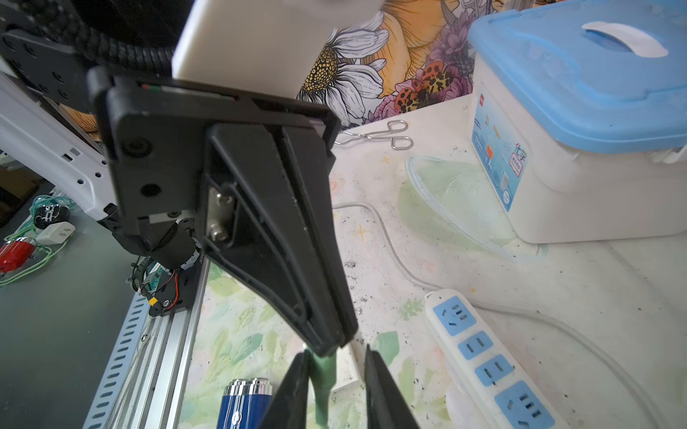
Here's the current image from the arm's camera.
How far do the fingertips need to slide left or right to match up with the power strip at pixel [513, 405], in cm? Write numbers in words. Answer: Right by sixteen centimetres.
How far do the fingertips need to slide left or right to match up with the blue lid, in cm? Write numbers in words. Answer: Right by twenty-five centimetres.
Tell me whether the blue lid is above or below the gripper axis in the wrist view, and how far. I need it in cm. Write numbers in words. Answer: Up by nine centimetres.
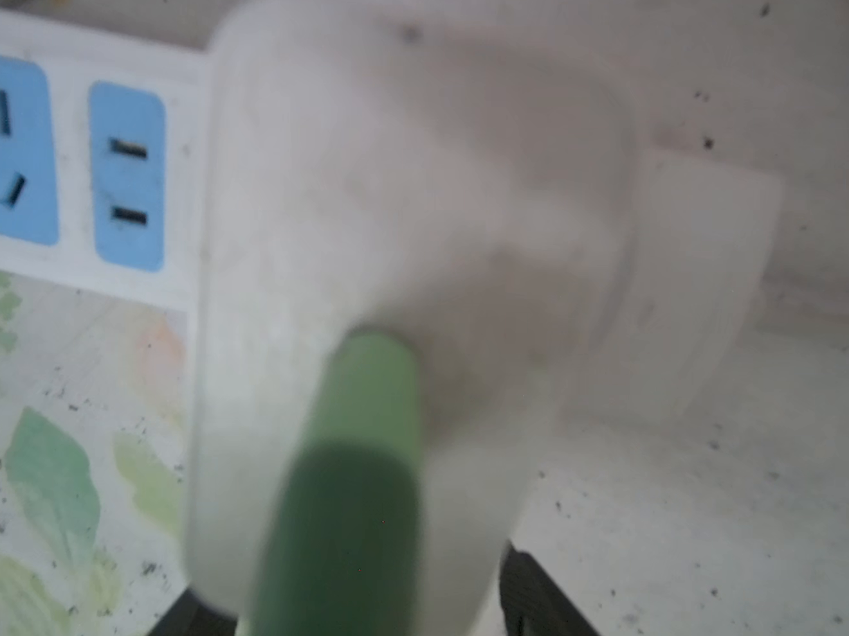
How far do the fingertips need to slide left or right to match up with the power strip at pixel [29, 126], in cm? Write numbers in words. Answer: Left by eight centimetres.
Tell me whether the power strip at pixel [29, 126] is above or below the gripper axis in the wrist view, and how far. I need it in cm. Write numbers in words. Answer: Up by eight centimetres.
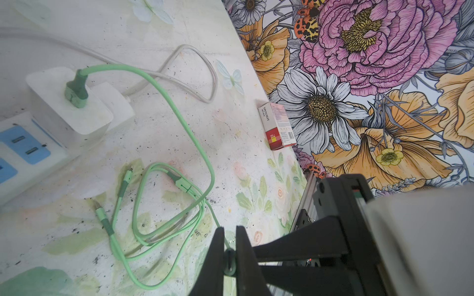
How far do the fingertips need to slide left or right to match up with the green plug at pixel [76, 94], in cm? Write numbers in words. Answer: Left by twelve centimetres.
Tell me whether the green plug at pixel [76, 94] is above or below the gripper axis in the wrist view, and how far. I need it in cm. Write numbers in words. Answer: Up by six centimetres.
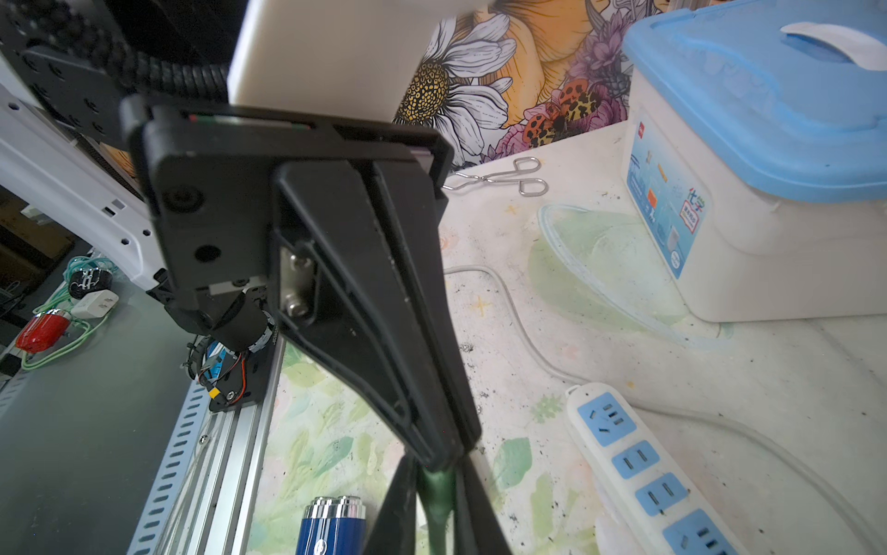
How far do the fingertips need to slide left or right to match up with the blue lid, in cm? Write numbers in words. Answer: Right by twenty-six centimetres.
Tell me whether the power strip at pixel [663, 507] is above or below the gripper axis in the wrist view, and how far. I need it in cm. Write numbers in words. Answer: Down by fourteen centimetres.
